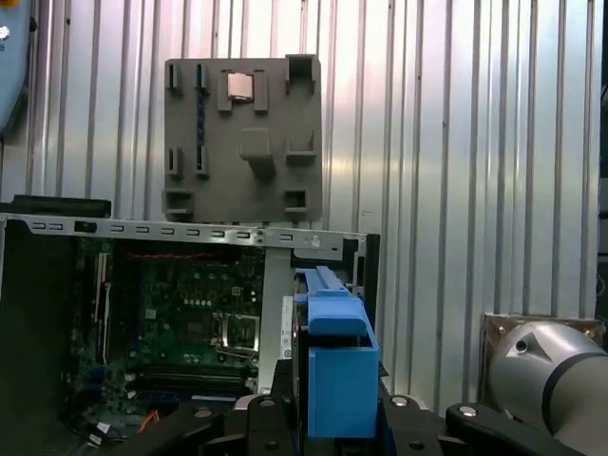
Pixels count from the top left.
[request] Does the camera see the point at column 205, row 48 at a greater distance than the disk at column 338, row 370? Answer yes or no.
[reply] yes
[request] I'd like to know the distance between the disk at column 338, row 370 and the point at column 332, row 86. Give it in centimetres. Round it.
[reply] 47 centimetres
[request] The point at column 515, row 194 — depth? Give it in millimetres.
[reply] 515 millimetres
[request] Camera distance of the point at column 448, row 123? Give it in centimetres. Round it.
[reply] 51 centimetres
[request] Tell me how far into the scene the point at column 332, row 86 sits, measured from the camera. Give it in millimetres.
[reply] 512 millimetres
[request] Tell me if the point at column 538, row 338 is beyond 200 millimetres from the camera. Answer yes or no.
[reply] yes
